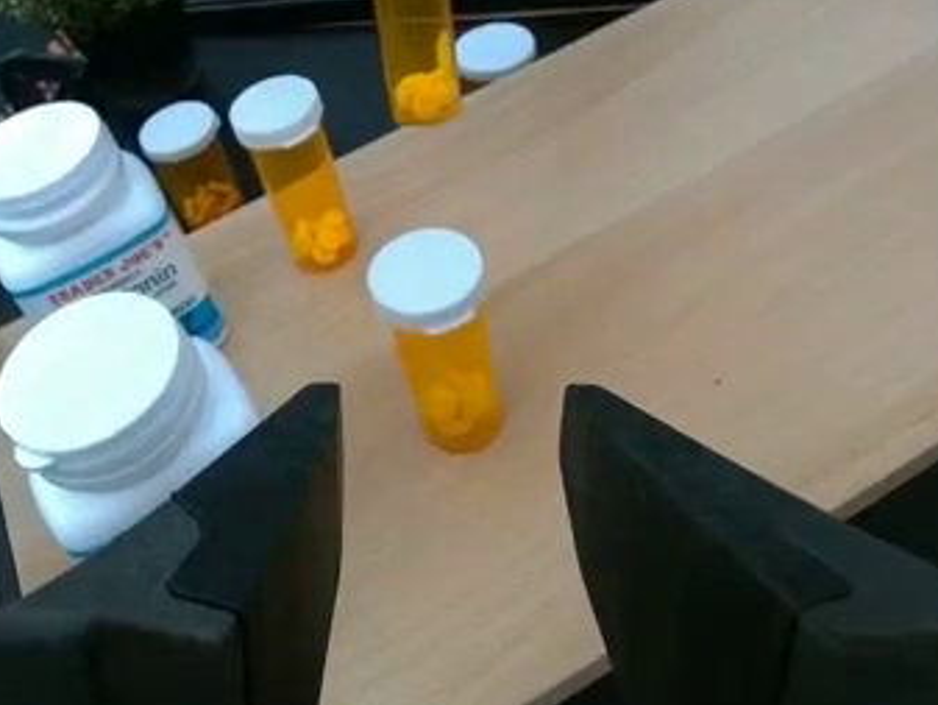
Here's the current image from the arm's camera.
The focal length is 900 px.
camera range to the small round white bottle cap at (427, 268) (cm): 20
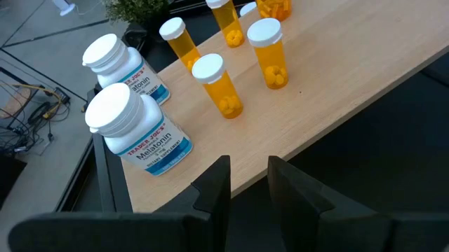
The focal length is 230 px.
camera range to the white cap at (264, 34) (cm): 17
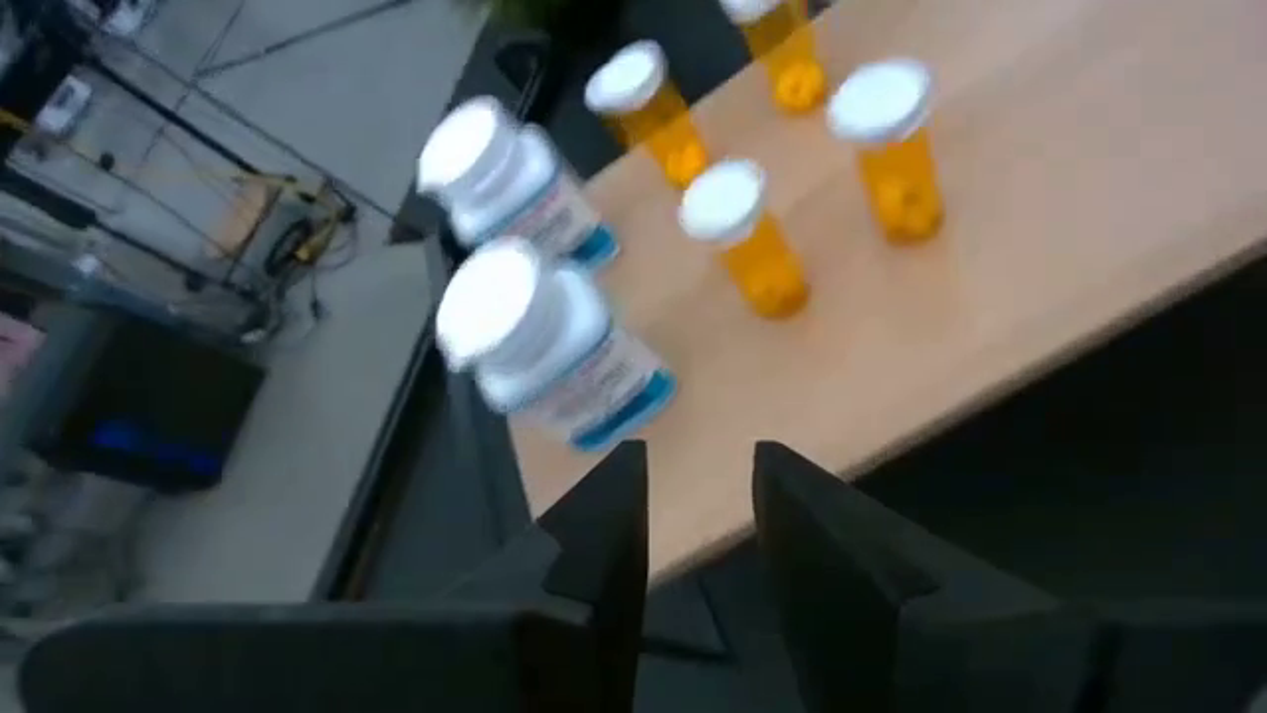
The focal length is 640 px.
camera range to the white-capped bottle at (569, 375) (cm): 21
